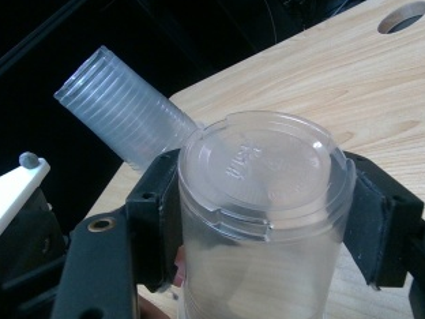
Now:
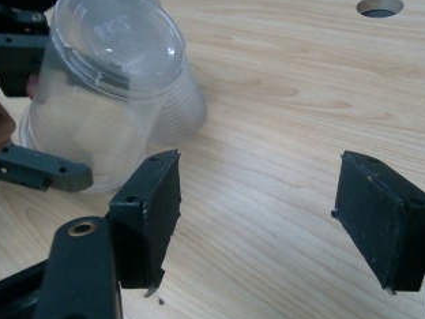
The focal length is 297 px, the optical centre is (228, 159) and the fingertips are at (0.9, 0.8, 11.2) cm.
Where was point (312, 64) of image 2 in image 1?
[357, 101]
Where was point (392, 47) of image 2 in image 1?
out of view
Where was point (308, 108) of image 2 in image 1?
[372, 144]
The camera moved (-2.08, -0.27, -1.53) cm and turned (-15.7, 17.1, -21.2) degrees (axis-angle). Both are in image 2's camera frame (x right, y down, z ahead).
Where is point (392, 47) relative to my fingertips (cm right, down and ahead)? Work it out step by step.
In image 1: out of view, so can't triangulate
Depth by eye: about 29.5 cm
Right of the camera: about 16.5 cm
Down from the camera: about -11.3 cm
From the fingertips = (right, down, depth) - fingertips = (16.5, -11.3, 29.5) - (0.9, 0.8, 11.2) = (15.6, -12.1, 18.3) cm
If I closed now, would that point be between the fingertips? no
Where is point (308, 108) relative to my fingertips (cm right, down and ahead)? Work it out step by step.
In image 1: (372, 144)
Lens distortion: small
Corrected for the turn = (372, 144) rotated by (15.7, -17.1, 21.2) degrees = (288, 101)
Parallax in x = 288 - 308 = -20 px
Pixels from centre = 288 - 228 = 60 px
Depth = (focal length * move right - pixels from centre * move ahead) / parallax = (297 * (-2.08) - 60 * (-1.53)) / (-20) = (-617.76 - (-91.8)) / (-20) = -525.96 / (-20) = 26.3 cm
Right of the camera = (x - centre x) * depth / focal length = (308 - 228) * 26.3 / 297 = 7.1 cm
Down from the camera = (y - centre y) * depth / focal length = (108 - 159) * 26.3 / 297 = -4.5 cm
From the fingertips = (right, down, depth) - fingertips = (7.1, -4.5, 26.3) - (0.9, 0.8, 11.2) = (6.2, -5.3, 15.1) cm
If I closed now, would that point be between the fingertips? no
